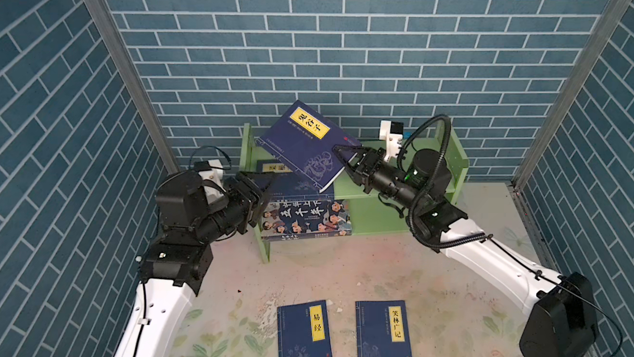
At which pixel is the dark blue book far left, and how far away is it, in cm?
(286, 314), 92.8 cm
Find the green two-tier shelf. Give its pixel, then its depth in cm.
(265, 250), 97.9 cm
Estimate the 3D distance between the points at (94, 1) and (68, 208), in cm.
48.0
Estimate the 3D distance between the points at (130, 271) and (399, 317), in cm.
74.3
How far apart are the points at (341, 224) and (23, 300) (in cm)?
66.2
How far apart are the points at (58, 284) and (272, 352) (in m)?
0.478
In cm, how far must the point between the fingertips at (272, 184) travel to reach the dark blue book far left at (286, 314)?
39.5
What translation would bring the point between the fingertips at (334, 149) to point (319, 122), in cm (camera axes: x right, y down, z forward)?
-3.2, -6.1, 2.6
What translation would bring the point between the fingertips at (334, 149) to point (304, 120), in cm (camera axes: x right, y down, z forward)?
-6.5, -6.9, 3.7
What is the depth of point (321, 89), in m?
1.016
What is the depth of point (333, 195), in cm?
82.2
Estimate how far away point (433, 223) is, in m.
0.611
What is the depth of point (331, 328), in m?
0.903
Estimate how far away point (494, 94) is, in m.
1.028
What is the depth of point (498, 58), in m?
0.942
